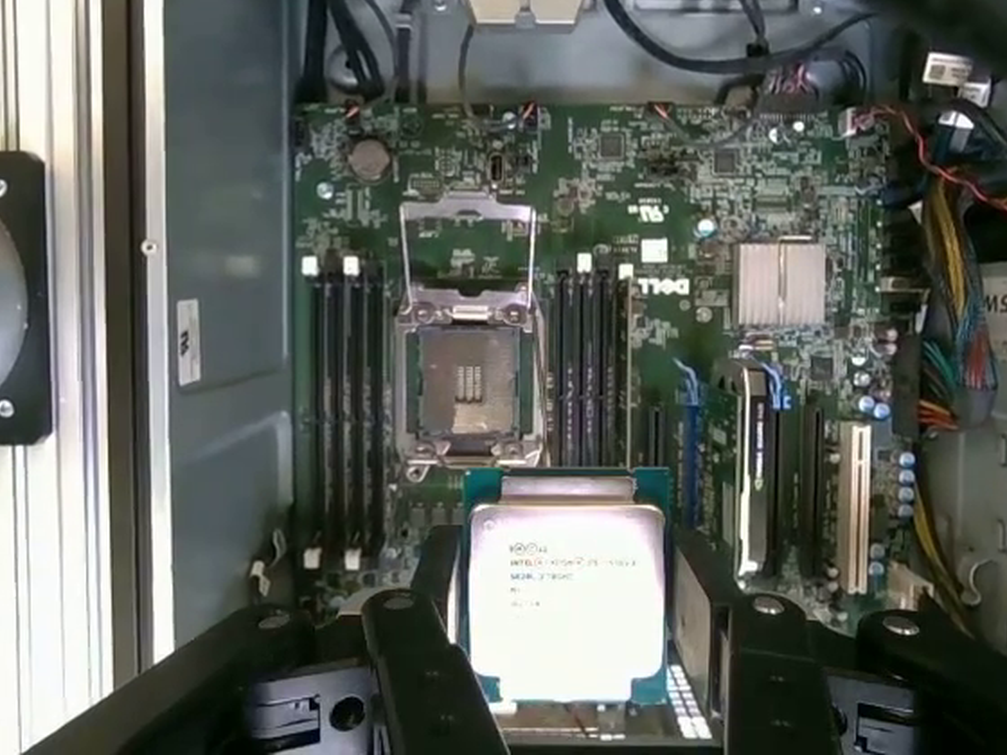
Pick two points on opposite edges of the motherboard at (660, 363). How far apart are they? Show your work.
Physical size ≈ 31.1 cm
Edges: (293, 354), (895, 370)
Size in pixels = √((895 - 293)² + (370 - 354)²) = 602 px
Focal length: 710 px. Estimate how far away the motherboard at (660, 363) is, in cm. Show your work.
Depth = focal length · physical size / size in pixels = 710 · 31.1 / 602 = 36.7 cm
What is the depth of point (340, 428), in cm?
36.3
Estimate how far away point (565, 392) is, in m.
0.363
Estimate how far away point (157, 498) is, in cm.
22.0
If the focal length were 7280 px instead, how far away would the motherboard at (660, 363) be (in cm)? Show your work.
Depth = focal length · physical size / size in pixels = 7280 · 31.1 / 602 = 376.1 cm
